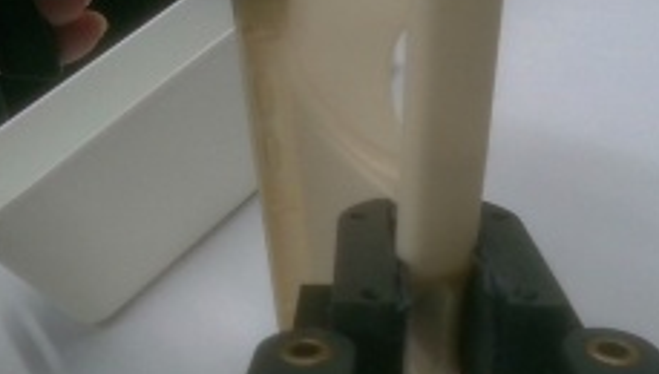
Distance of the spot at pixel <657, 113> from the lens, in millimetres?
305
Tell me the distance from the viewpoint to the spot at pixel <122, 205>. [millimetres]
338
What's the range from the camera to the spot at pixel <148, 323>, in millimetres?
345
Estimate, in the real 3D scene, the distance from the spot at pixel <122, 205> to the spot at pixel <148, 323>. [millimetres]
66
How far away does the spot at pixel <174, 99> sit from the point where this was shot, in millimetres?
337
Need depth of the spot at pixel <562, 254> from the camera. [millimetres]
268
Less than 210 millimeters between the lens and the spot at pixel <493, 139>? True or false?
false
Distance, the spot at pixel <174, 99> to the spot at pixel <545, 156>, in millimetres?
195
